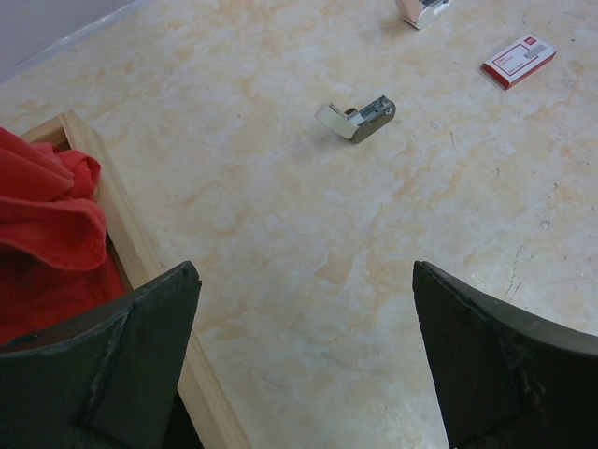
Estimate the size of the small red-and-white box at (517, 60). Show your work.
True size ≈ 7.3 cm
Endpoints: (492, 78), (545, 42)
Size in the image = √((545 - 492)² + (78 - 42)²) = 64 px
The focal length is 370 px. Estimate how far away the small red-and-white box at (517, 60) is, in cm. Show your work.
Distance = focal length × true size / size in the image = 370 × 7.3 / 64 = 42.2 cm
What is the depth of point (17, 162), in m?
0.213
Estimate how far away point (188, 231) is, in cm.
37.4
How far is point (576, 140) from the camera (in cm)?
36.6
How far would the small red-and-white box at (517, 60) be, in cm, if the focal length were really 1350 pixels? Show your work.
Distance = focal length × true size / size in the image = 1350 × 7.3 / 64 = 154.0 cm
